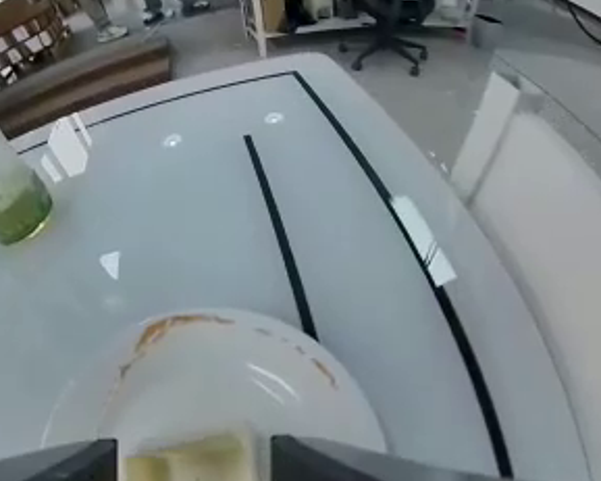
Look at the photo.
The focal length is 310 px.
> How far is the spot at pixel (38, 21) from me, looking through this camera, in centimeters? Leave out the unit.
225.1
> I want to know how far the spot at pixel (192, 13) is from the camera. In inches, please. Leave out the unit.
108.1
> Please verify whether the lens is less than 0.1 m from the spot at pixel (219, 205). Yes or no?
No.
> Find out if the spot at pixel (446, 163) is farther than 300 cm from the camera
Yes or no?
No.
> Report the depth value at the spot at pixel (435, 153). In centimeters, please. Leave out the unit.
183.2
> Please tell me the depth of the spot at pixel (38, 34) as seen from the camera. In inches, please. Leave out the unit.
91.4
